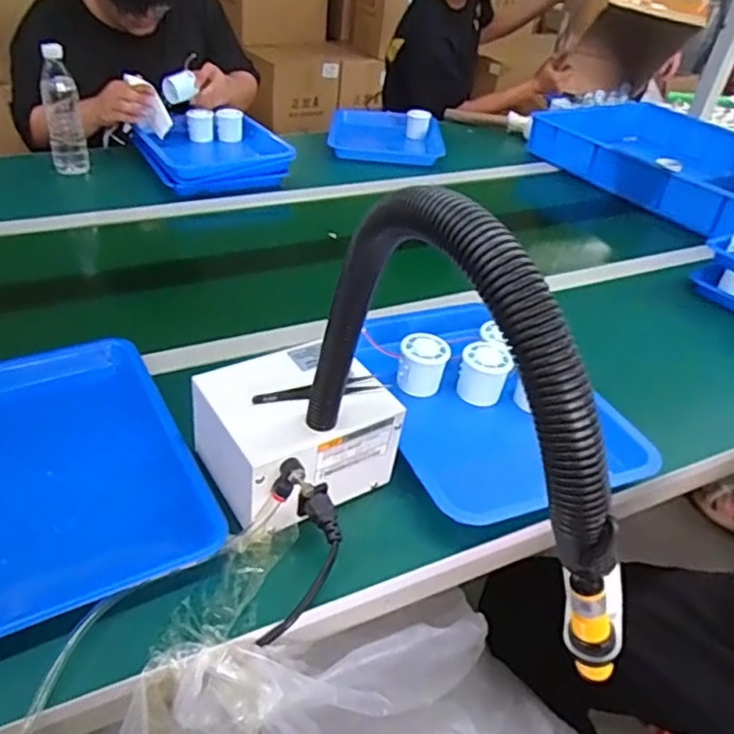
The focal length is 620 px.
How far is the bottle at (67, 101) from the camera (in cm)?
116.0
